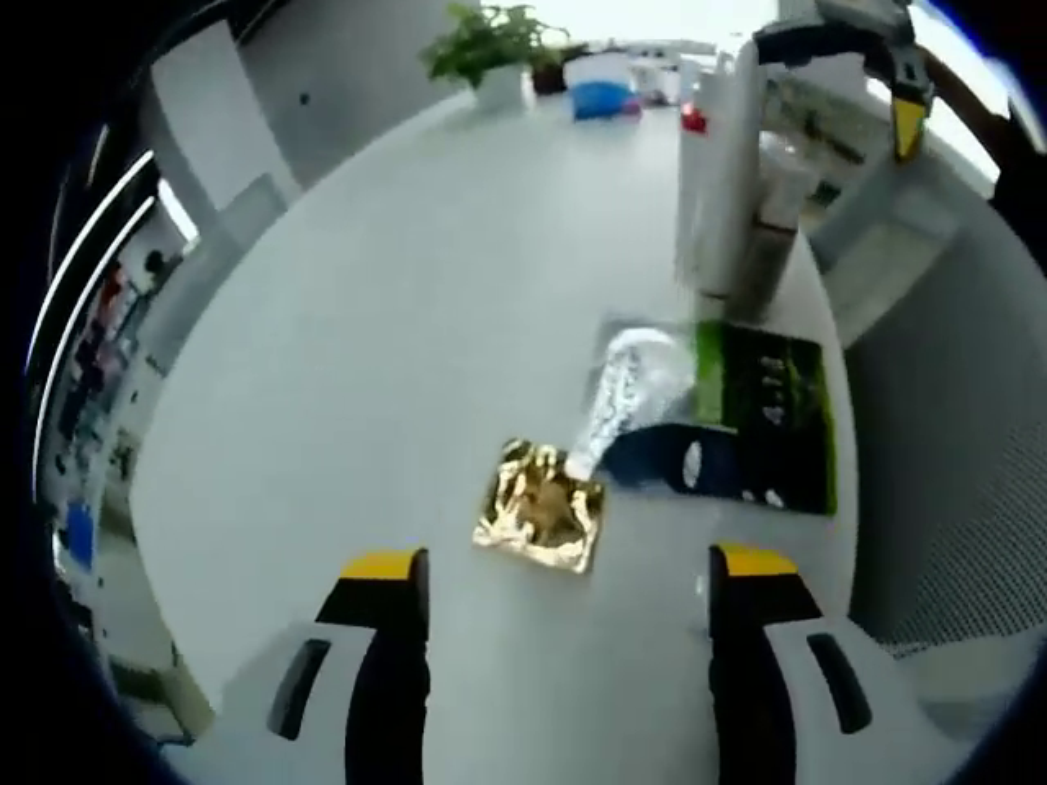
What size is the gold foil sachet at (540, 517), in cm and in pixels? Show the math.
Physical size ~ 6.0 cm
Edge pixels: (528, 558), (560, 451)
Size in the image = sqrt((560 - 528)**2 + (558 - 451)**2) = 112 px
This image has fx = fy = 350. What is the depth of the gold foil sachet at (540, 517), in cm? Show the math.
Distance from the camera = focal length * physical size / size in the image = 350 * 6.0 / 112 = 18.8 cm
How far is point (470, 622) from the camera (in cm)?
15.0
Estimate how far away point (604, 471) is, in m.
0.178
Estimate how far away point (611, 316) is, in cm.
22.9
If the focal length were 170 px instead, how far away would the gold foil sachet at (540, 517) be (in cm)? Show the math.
Distance from the camera = focal length * physical size / size in the image = 170 * 6.0 / 112 = 9.1 cm
